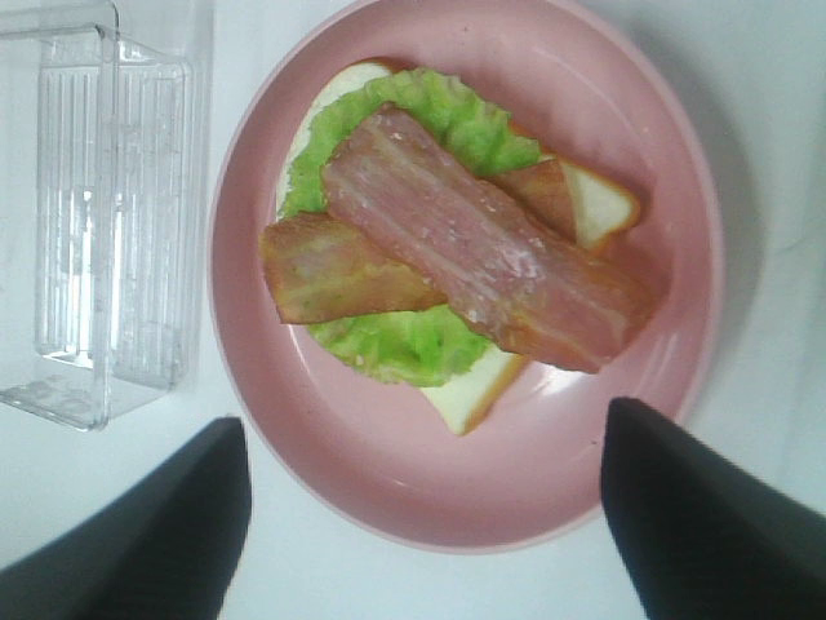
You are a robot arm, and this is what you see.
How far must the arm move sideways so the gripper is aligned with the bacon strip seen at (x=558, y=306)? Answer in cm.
right by 4.9

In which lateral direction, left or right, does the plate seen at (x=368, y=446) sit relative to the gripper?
left

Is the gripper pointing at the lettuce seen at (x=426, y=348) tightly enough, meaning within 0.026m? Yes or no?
No

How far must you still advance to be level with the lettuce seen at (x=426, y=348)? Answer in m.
0.115

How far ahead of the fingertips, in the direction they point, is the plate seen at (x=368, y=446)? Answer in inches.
5.4

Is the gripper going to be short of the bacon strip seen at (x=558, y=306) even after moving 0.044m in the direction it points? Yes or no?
Yes

